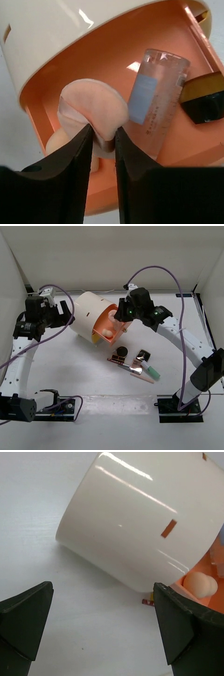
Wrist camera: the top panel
Distance from the fingertips to the peach puff near (x=92, y=106): 1.8 cm.
The gripper's remaining advance to be level with the black jar near (x=205, y=103) is 3.3 cm.
To grasp the black jar near (x=205, y=103), the jaws have to slide right.
